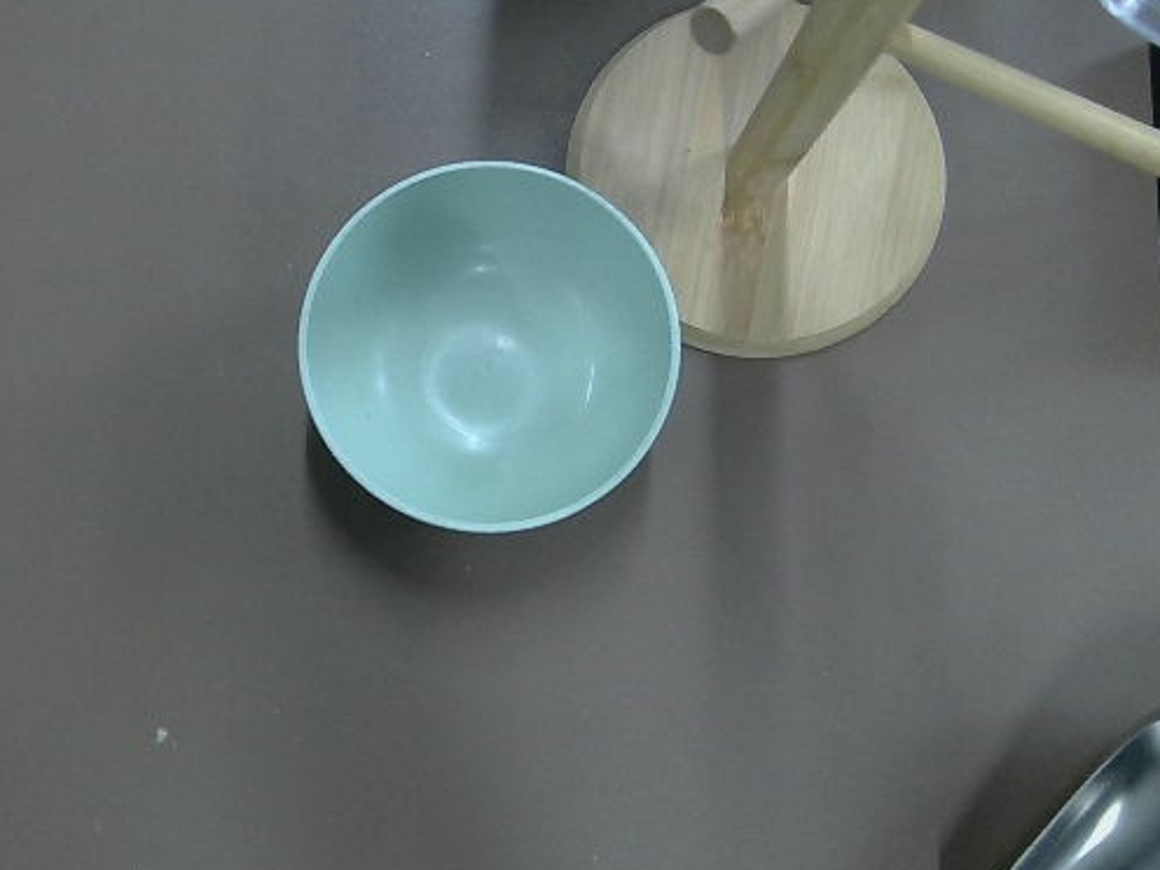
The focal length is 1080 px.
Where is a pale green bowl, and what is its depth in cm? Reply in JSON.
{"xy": [489, 328], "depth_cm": 43.5}
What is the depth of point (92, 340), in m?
0.452
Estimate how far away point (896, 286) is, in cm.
42.9
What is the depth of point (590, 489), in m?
0.375
